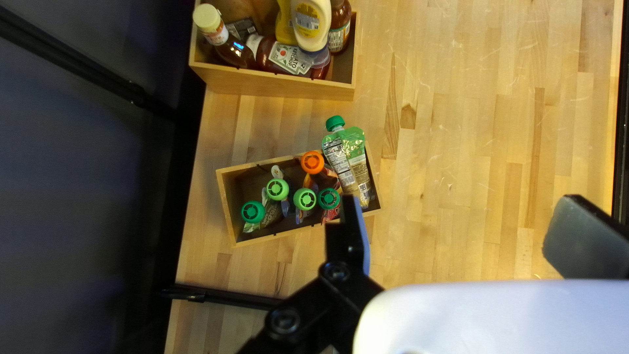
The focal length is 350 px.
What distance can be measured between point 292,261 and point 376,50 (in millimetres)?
431

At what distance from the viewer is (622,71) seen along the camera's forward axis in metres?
0.629

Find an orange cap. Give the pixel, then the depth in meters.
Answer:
[312,161], 0.591 meters

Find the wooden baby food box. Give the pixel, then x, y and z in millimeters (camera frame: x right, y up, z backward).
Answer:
(227,208), at (-141, -37, -573)

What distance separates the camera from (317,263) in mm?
631

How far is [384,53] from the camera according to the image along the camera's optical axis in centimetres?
66.1

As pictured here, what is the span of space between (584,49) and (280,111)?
57.4 centimetres

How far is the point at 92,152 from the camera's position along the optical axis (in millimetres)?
634

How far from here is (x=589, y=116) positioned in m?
0.625

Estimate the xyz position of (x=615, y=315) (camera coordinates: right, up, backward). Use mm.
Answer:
(63, -27, -72)

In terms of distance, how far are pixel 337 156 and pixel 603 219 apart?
18.06 inches

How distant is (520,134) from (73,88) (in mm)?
787

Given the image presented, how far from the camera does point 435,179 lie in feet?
2.075

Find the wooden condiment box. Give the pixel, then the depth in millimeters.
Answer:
[282,84], 602 millimeters

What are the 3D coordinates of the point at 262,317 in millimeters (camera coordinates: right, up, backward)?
(-90, -239, -628)

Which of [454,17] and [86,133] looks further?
[454,17]

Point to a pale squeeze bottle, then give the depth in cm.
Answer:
(310, 25), 51.7 cm

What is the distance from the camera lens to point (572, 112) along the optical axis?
62.8 centimetres

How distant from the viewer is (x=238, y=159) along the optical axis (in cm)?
65.9

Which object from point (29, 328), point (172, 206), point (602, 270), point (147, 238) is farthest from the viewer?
point (172, 206)
